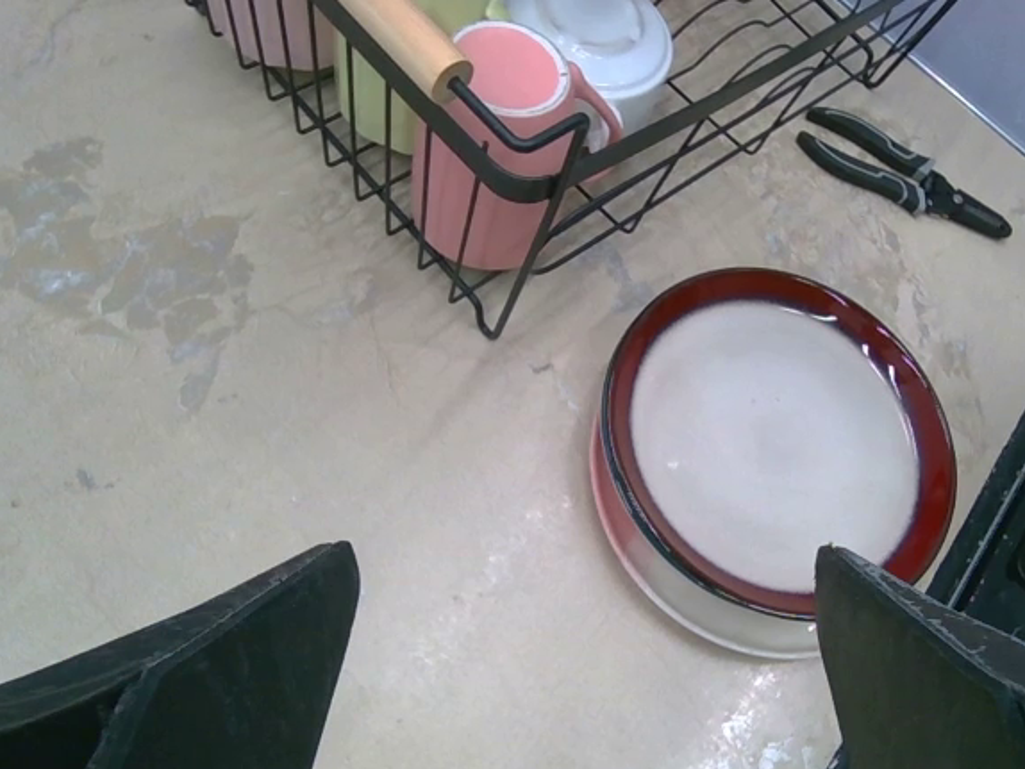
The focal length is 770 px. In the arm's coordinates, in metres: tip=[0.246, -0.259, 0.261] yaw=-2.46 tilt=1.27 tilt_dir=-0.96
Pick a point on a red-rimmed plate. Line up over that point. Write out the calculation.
Red-rimmed plate: pixel (775, 441)
Where the gripper would land: (478, 687)
Error right in the image ≈ 0.150 m
Error up in the image ≈ 0.131 m
Image right, in the arm's axes = (cos(yaw), sin(yaw)) = (cos(-2.46), sin(-2.46)) = (-0.777, -0.630)
Image up, in the arm's axes = (-sin(yaw), cos(yaw)) = (0.630, -0.777)
Move = error right × image right + error up × image up = 0.150 × (-0.777, -0.630) + 0.131 × (0.630, -0.777) = (-0.034, -0.196) m
New position = tip + move = (0.246, -0.259) + (-0.034, -0.196) = (0.212, -0.455) m
Distance to move = √((-0.034)² + (-0.196)²) = 0.199 m
Lined up before the move (within 0.02 m)? 0.199 ≥ 0.02, so no
